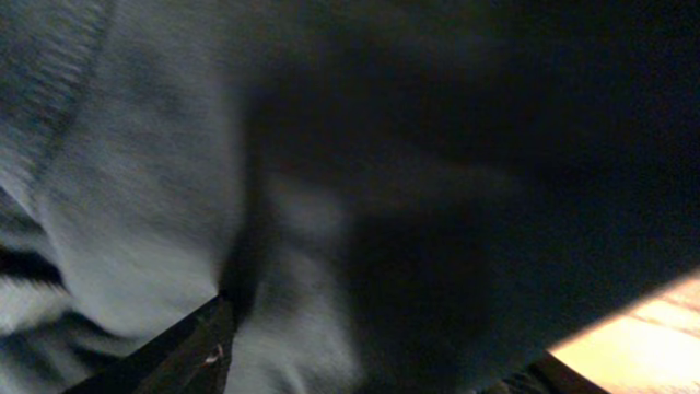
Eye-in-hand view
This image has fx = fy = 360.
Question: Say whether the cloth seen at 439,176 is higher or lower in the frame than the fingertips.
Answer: higher

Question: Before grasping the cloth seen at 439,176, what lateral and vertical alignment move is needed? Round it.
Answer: 2 centimeters to the right; 4 centimeters up

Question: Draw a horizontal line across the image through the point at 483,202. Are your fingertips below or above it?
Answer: below

